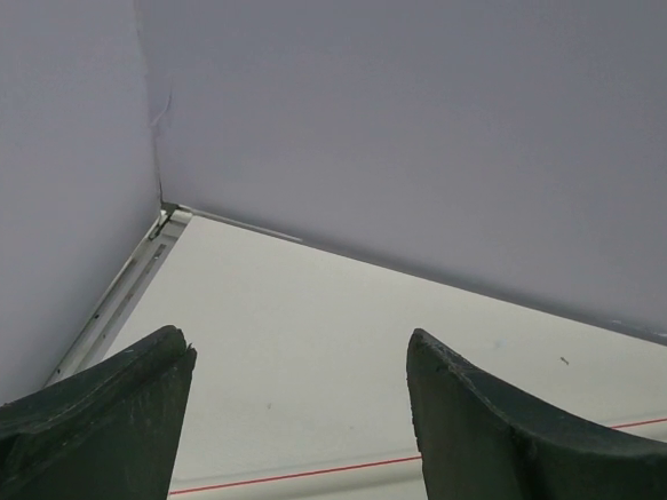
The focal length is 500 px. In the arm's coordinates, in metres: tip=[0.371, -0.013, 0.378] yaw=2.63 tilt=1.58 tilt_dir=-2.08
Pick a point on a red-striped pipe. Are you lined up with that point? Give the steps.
Red-striped pipe: at (298, 476)
Spot straight below the gripper: below the image
Offset right in the image ≈ 0.027 m
Offset up in the image ≈ 0.079 m
Image right, in the arm's axes = (cos(yaw), sin(yaw)) = (cos(2.63), sin(2.63)) = (-0.872, 0.490)
Image up, in the arm's axes = (-sin(yaw), cos(yaw)) = (-0.490, -0.872)
Move = offset right × image right + offset up × image up = 0.027 × (-0.872, 0.490) + 0.079 × (-0.490, -0.872) = (-0.062, -0.056) m
Goal = tip + move = (0.371, -0.013) + (-0.062, -0.056) = (0.309, -0.069) m
Distance to move = √((-0.062)² + (-0.056)²) = 0.084 m
Lined up (within 0.02 m)? 0.084 ≥ 0.02, so no
